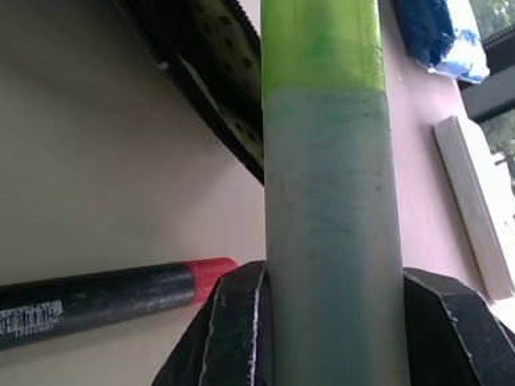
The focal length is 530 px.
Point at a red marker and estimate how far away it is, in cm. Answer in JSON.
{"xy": [55, 305], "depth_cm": 13.7}
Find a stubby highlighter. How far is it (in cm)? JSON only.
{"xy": [331, 226], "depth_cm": 8.8}
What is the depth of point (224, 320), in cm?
7.2
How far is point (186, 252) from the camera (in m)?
0.190
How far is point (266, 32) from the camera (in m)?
0.100
